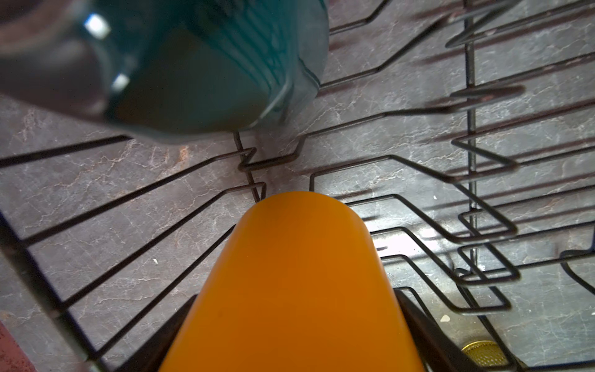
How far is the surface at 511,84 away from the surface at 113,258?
About 36.3 cm apart.

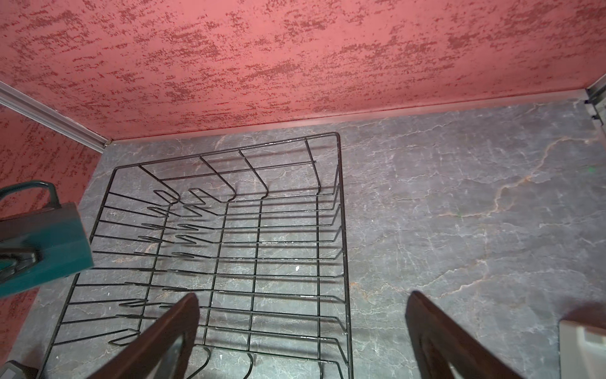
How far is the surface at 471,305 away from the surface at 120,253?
About 63.6 cm apart.

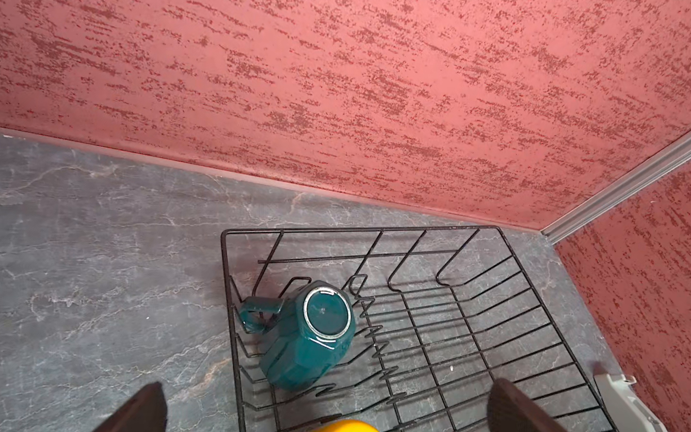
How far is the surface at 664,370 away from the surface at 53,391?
About 100.8 cm apart.

